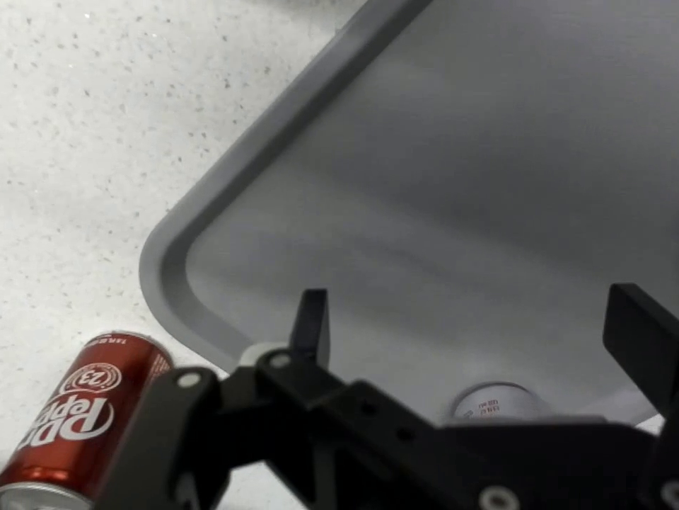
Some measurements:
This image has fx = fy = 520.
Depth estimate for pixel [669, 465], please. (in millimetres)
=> Estimated at 72 mm.
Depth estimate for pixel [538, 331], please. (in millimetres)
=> Estimated at 309 mm.
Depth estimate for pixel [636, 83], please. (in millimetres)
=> Estimated at 228 mm.
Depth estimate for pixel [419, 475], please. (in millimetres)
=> Estimated at 73 mm.
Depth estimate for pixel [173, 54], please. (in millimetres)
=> Estimated at 236 mm.
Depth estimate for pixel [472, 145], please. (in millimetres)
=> Estimated at 248 mm.
